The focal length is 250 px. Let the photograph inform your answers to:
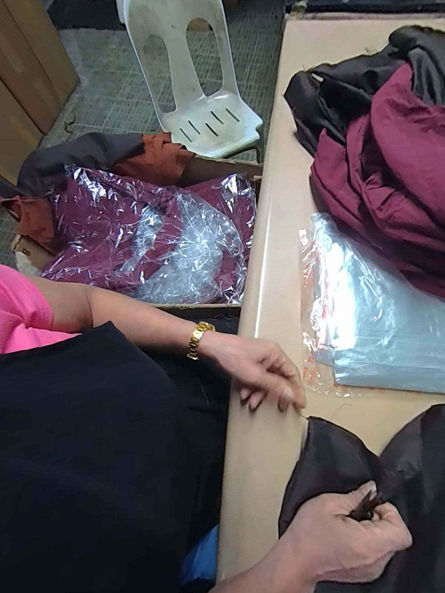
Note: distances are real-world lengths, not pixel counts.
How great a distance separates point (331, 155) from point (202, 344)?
401 millimetres

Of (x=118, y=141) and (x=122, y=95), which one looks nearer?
(x=118, y=141)

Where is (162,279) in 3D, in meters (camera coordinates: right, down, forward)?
(-0.139, -0.040, 0.584)

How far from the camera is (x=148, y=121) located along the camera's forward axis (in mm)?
1951

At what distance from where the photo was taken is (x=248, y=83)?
6.489ft

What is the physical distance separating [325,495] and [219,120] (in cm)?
136.8

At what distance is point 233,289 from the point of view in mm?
647

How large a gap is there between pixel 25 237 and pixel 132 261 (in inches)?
12.18

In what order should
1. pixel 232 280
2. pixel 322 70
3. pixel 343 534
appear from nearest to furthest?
1. pixel 343 534
2. pixel 322 70
3. pixel 232 280

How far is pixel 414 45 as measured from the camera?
1.350 feet

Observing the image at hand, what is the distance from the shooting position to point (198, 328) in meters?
0.333

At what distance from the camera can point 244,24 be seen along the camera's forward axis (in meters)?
1.982

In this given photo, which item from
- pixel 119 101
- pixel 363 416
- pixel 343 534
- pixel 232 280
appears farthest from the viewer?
pixel 119 101

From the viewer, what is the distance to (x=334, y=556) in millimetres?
249

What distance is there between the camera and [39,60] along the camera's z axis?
1.613 metres

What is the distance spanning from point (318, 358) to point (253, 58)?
254.6cm

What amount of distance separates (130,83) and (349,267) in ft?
8.410

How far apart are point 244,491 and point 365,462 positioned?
0.507 ft

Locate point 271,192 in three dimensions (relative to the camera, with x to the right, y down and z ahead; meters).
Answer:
(0.099, -0.210, 0.508)

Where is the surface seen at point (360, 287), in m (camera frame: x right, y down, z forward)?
(0.215, -0.014, 0.390)

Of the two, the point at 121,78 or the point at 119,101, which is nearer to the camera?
the point at 119,101

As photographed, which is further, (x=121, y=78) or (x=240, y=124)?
(x=121, y=78)

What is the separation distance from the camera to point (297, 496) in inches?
11.58
